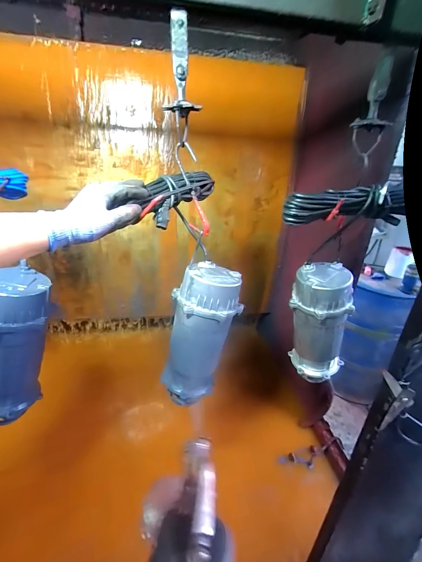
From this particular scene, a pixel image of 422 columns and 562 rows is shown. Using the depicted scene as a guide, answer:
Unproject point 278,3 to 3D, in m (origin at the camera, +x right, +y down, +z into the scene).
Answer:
(0.108, -0.444, 0.443)

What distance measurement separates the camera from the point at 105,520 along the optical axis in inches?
36.51

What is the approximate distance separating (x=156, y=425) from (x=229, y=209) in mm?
1032

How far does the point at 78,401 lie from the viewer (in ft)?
4.054

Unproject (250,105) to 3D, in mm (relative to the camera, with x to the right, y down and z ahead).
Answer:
(164, -735, 1159)

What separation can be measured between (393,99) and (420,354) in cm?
71.5

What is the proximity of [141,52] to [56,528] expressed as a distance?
1722 mm

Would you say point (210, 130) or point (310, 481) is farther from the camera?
point (210, 130)

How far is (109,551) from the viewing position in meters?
0.866

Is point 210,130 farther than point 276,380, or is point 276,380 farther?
point 276,380

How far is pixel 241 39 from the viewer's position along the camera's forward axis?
3.943 feet

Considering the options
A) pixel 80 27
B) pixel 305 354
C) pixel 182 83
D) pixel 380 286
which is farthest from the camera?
pixel 380 286

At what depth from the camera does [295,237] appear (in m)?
1.450

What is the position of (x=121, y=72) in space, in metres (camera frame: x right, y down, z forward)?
(-0.364, -0.852, 1.132)

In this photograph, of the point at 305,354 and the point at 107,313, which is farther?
the point at 107,313

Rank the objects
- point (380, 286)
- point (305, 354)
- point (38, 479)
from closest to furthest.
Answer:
point (305, 354) < point (38, 479) < point (380, 286)

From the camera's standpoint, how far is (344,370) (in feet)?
6.087

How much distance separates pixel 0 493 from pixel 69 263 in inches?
36.21

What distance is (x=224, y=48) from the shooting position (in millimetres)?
1231

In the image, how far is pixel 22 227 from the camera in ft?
1.279

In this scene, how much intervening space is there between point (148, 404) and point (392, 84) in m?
1.435

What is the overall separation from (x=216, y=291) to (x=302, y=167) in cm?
93.3

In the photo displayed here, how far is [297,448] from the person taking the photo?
3.738 feet
